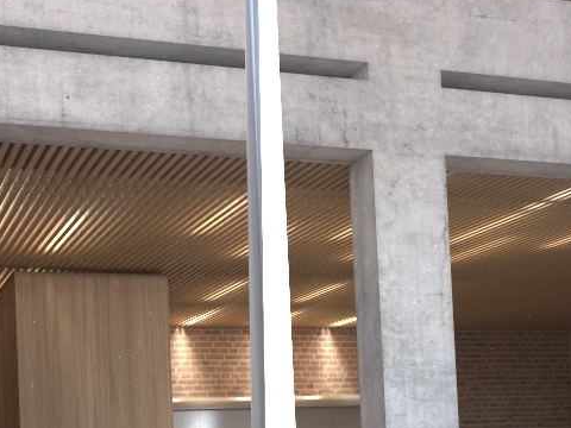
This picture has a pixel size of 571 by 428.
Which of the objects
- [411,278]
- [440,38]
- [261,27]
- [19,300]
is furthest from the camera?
[19,300]

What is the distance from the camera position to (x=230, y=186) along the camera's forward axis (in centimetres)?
748

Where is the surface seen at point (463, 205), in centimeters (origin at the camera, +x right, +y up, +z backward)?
(138, 5, -840)

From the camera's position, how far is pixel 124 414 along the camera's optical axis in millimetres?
9719

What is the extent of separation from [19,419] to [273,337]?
7924mm

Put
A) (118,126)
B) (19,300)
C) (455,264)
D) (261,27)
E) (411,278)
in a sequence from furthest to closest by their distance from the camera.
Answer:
(455,264), (19,300), (411,278), (118,126), (261,27)

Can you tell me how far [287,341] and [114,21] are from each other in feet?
14.9

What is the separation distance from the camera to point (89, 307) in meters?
9.84

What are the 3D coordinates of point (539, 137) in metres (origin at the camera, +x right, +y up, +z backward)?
(1.70, 0.49, -7.38)

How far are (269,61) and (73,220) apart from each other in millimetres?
6136

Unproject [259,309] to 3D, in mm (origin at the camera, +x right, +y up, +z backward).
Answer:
(-53, -198, -2187)

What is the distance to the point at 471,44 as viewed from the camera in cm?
732

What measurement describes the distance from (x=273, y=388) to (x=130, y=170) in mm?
5015

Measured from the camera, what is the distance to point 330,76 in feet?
23.5

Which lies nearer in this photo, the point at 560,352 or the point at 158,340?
the point at 158,340

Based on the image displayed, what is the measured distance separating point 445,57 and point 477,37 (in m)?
0.30

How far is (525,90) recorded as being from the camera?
7.67 m

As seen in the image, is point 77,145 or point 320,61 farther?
point 320,61

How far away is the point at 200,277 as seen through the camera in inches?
428

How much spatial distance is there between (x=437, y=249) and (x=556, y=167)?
3.94 feet

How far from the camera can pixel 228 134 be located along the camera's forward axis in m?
6.47

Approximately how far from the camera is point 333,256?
33.2ft
